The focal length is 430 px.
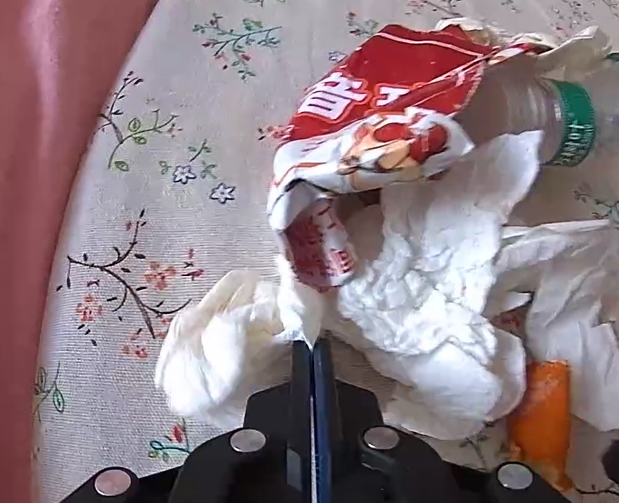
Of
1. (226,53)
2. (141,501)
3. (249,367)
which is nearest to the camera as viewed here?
(141,501)

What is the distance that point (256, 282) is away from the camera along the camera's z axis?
135 mm

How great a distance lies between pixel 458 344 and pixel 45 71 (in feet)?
0.671

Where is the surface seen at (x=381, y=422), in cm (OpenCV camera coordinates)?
(1.5, 3.7, 8.7)

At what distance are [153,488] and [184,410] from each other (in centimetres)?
4.7

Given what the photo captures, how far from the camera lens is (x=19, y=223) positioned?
5.46 inches

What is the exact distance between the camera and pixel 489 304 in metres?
0.129

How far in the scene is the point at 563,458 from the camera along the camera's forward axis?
11.3 centimetres

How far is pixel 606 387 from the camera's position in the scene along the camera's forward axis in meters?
0.137

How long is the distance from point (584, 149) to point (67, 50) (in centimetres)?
23.9

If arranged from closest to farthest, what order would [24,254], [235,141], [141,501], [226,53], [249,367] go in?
[141,501]
[249,367]
[24,254]
[235,141]
[226,53]

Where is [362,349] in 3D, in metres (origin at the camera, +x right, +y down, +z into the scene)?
(0.016, 0.030, 0.131)

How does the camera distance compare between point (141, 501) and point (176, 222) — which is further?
point (176, 222)

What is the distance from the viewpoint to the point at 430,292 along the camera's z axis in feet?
0.423

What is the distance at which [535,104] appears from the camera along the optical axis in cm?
14.5

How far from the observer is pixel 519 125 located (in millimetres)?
146

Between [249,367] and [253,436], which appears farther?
[249,367]

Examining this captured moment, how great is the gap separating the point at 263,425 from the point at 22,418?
0.312 feet

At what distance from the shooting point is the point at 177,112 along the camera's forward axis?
0.575ft

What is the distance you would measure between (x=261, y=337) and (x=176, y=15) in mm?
185

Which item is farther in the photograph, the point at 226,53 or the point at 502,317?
the point at 226,53

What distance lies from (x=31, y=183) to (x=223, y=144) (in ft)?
0.269

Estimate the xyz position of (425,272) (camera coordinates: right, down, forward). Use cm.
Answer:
(3.6, 0.6, 13.1)
